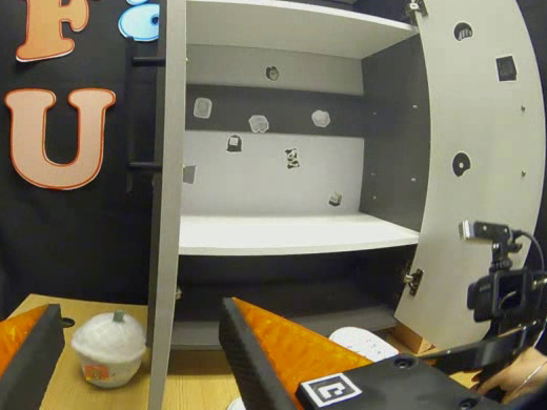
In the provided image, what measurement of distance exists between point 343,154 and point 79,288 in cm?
89.5

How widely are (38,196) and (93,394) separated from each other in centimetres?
65.2

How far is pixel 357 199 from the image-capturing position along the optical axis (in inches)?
37.31

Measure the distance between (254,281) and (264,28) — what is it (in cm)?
66.1

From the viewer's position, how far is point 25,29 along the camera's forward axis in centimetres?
65.0

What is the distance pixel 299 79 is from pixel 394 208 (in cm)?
43.6

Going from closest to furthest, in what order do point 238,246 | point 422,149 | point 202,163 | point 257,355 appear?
point 257,355 < point 238,246 < point 422,149 < point 202,163

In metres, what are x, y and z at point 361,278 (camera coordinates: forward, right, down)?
(0.876, 0.249, 0.221)

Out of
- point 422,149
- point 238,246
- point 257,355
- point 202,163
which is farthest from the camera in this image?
point 202,163

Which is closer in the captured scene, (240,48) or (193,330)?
(193,330)

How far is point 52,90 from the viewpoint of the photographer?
720 millimetres

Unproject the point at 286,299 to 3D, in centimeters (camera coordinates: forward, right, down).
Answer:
(76.0, 4.4, 24.4)

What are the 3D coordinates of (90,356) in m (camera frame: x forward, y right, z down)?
(0.477, -0.282, 0.321)

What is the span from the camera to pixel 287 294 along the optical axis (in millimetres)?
779

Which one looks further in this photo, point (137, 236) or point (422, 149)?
point (137, 236)

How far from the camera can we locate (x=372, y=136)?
0.861m

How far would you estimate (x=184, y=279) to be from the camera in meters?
0.793

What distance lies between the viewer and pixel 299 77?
82.7 cm

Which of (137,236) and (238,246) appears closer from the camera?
(238,246)

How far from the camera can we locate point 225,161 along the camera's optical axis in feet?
2.682

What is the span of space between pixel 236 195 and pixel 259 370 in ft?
2.474

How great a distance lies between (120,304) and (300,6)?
1.018 meters

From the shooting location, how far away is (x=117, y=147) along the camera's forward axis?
816 mm
